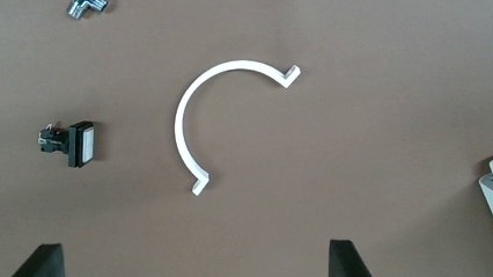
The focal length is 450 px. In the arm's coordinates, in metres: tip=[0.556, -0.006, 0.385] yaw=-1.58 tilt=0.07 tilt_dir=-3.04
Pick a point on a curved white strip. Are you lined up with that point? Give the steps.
Curved white strip: at (286, 79)
Spot straight below the gripper: (216, 82)
Offset right in the picture ≈ 0.085 m
Offset up in the picture ≈ 0.004 m
Picture right, in the arm's axes = (cos(yaw), sin(yaw)) = (cos(-1.58), sin(-1.58)) = (-0.009, -1.000)
Picture up, in the arm's axes = (-sin(yaw), cos(yaw)) = (1.000, -0.009)
Move = offset right * picture right + offset up * picture up = 0.085 * (-0.009, -1.000) + 0.004 * (1.000, -0.009) = (0.003, -0.085) m
Target = tip + move = (0.556, -0.006) + (0.003, -0.085) = (0.559, -0.091) m
Length of the move = sqrt(0.003^2 + (-0.085)^2) = 0.085 m
Lined up (within 0.02 m)? 0.085 >= 0.02, so no
